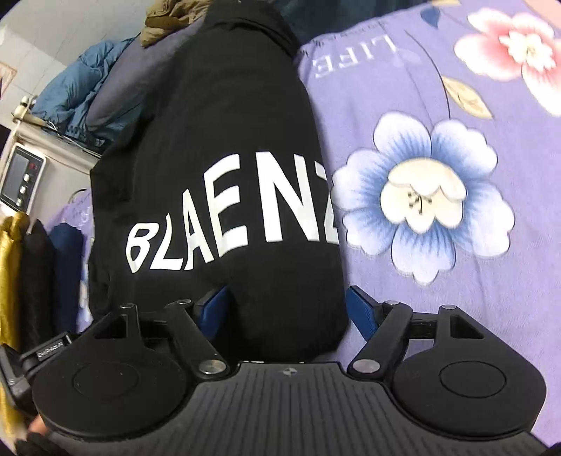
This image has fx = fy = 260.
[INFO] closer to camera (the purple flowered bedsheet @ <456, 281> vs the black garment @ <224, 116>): the purple flowered bedsheet
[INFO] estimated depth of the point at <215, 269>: 16.7 cm
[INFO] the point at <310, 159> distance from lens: 18.8 cm
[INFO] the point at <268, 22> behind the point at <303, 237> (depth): 7.5 cm
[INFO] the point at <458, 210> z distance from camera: 15.6 cm
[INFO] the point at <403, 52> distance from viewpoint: 19.7 cm
